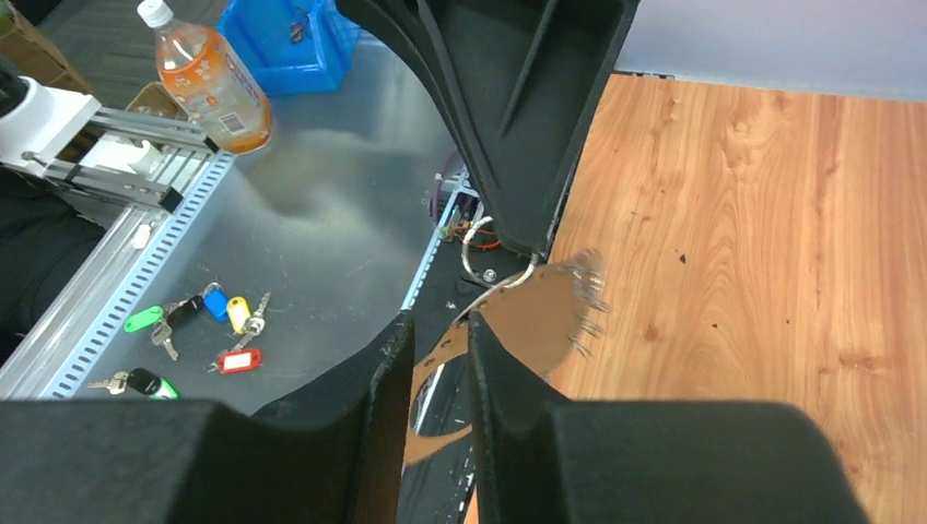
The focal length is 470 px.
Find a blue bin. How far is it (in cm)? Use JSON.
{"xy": [294, 68], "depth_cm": 66.1}
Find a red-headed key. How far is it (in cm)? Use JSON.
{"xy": [239, 360], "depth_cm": 50.7}
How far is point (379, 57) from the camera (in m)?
0.723
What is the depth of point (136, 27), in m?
2.550
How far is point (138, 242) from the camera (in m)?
0.629
